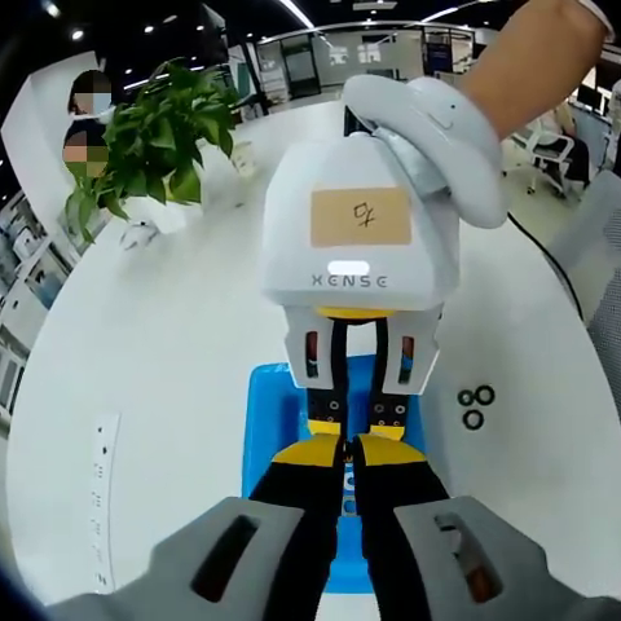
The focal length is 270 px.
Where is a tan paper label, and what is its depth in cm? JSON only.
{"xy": [369, 216], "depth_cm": 6.5}
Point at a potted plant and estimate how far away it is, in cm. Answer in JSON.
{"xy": [181, 106], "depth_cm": 28.7}
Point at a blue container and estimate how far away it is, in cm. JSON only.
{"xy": [277, 404], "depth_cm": 22.1}
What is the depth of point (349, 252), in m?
0.066
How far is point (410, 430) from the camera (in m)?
0.164
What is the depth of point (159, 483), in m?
0.187
